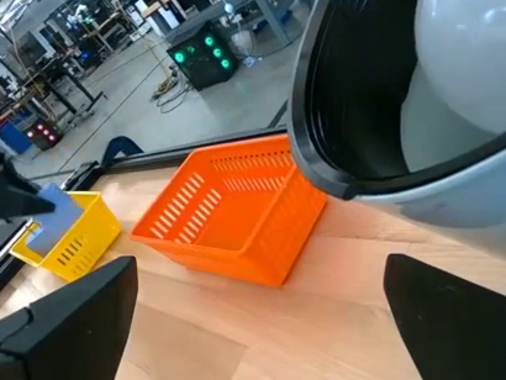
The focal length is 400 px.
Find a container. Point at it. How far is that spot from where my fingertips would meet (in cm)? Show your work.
Where the fingertips would meet: pixel (266, 272), depth ≈ 10.9 cm
Container: pixel (74, 256), depth ≈ 46.3 cm
Forward = object depth - fingertip depth = 46.3 - 10.9 = 35.4 cm
Right of the fingertips ≈ -18.9 cm
Down from the fingertips ≈ 4.1 cm
Distance = √(forward² + right² + down²) = √(35.4² + (-18.9)² + 4.1²) = 40.3 cm
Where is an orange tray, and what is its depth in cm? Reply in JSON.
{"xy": [227, 221], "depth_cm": 37.6}
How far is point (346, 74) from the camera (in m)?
0.126
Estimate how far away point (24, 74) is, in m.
4.180
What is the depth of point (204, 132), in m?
2.974
